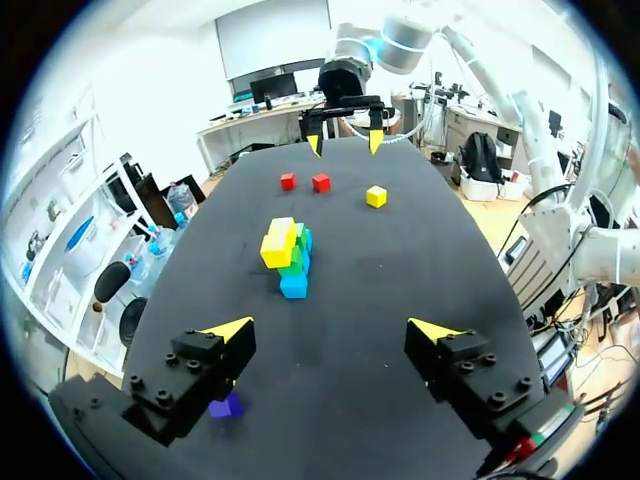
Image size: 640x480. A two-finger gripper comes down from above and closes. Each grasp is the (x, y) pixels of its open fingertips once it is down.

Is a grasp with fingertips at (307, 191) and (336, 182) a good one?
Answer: Yes

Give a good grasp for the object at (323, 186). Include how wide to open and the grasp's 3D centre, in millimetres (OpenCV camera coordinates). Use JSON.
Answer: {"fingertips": [[311, 191], [331, 181]], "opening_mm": 58, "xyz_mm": [-19, -139, 491]}

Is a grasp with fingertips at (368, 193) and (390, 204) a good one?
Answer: Yes

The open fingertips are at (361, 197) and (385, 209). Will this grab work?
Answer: Yes

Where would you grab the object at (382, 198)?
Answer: [[362, 198], [391, 202]]

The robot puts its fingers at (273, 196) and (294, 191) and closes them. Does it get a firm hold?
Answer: No

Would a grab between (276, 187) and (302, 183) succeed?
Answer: Yes

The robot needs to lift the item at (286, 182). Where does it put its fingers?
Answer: [[279, 186], [299, 183]]

